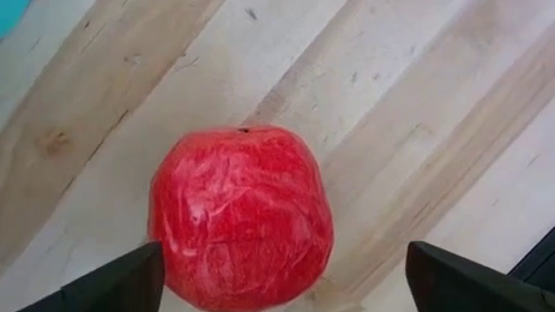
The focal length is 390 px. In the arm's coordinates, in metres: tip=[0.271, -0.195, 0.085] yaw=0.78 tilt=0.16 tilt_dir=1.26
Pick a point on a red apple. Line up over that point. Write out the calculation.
Red apple: pixel (240, 220)
Spot straight below the gripper: (272, 224)
Offset right in the image ≈ -0.011 m
Offset up in the image ≈ 0.002 m
Image right, in the arm's axes = (cos(yaw), sin(yaw)) = (cos(0.78), sin(0.78)) = (0.711, 0.703)
Image up, in the arm's axes = (-sin(yaw), cos(yaw)) = (-0.703, 0.711)
Move = offset right × image right + offset up × image up = -0.011 × (0.711, 0.703) + 0.002 × (-0.703, 0.711) = (-0.009, -0.006) m
Target = tip + move = (0.271, -0.195) + (-0.009, -0.006) = (0.262, -0.201) m
Length of the move = √((-0.009)² + (-0.006)²) = 0.011 m
Lined up before the move (within 0.02 m)? 0.011 < 0.02, so yes
